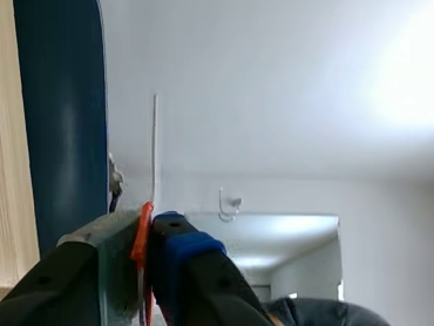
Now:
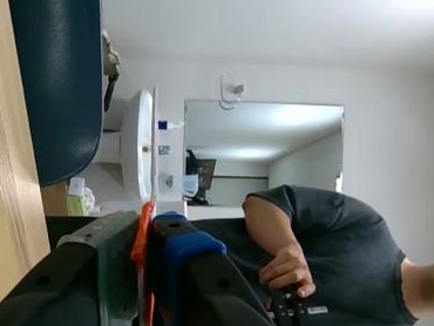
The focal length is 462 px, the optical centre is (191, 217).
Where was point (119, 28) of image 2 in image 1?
[123, 149]
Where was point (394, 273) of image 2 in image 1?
out of view
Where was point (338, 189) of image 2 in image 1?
[340, 297]
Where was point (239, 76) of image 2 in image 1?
[237, 190]
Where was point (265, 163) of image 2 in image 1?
[266, 271]
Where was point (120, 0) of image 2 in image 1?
[125, 125]
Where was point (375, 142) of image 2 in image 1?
[373, 249]
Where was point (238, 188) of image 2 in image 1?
hidden
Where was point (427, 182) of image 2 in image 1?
[429, 287]
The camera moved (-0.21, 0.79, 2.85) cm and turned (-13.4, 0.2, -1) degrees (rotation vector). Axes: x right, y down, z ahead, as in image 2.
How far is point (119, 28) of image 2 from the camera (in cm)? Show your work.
Same point in image 1: (123, 149)
Lens distortion: small
Corrected for the turn = (123, 149) rotated by (13.4, -0.2, 1) degrees = (119, 31)
Shift in y = 31 - 28 = 3 px, too small to triangulate
Depth by eye ~ 221.3 cm
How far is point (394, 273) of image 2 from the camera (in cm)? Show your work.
Same point in image 1: out of view, so can't triangulate
Depth by eye ~ 107.4 cm
